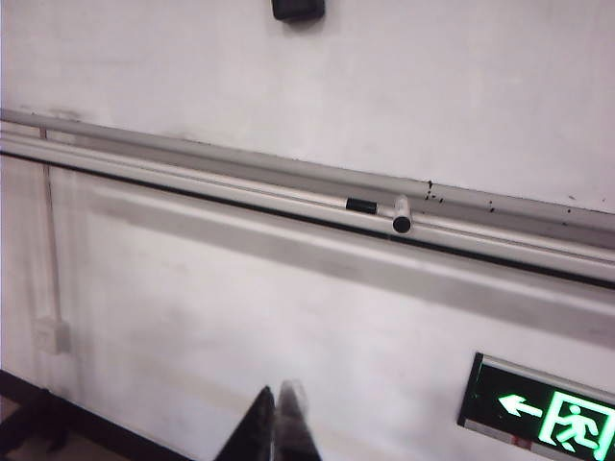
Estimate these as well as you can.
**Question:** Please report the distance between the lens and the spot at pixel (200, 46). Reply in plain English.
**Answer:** Maybe 0.545 metres.

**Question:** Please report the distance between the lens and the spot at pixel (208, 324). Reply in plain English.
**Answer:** Maybe 1.061 metres.

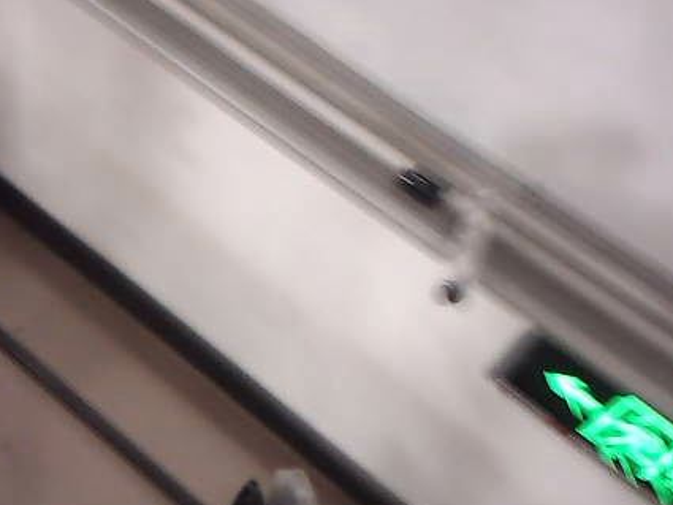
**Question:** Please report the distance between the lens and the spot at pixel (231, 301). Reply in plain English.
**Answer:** Maybe 1.318 metres.

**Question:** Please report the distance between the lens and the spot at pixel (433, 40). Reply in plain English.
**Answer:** Maybe 0.491 metres.

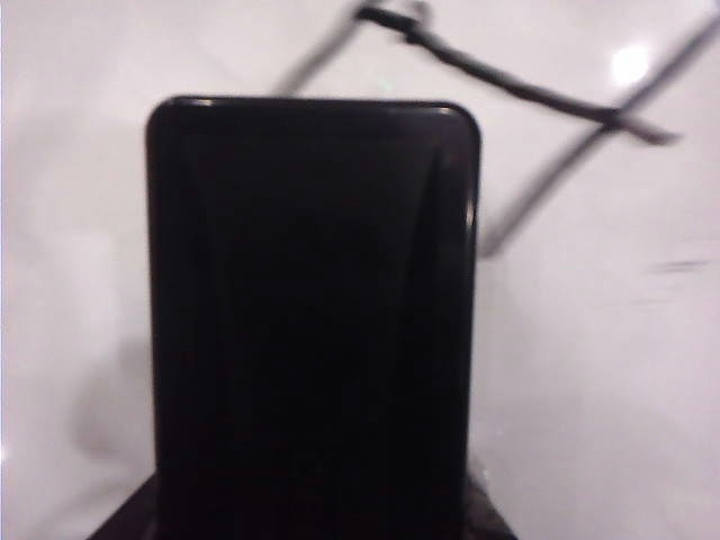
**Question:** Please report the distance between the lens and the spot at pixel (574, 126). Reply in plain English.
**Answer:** Maybe 0.142 metres.

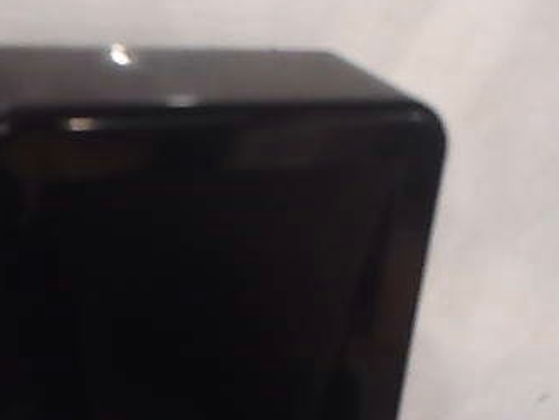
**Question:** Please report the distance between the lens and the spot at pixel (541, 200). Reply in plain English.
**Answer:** Maybe 0.116 metres.

